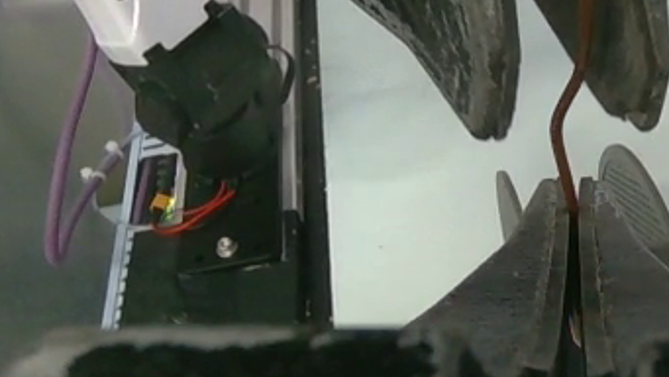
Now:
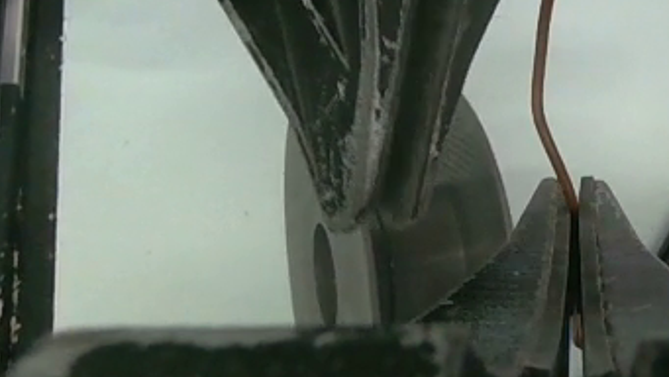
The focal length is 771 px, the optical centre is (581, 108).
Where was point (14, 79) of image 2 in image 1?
[293, 205]
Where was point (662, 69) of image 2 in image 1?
out of view
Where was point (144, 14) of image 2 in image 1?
[385, 131]
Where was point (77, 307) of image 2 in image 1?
out of view
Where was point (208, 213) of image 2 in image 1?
hidden
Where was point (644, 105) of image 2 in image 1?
out of view
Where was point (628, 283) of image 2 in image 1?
on the gripper
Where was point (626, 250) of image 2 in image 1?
on the gripper
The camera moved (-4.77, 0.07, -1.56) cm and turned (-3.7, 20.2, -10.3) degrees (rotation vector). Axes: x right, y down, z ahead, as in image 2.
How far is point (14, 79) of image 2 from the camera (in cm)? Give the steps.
Match in image 1: (293, 205)
Lens distortion: too large to triangulate
Estimated depth ≈ 48.5 cm
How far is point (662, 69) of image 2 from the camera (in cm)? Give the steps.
Match in image 1: out of view, so can't triangulate
Estimated depth ≈ 72.8 cm
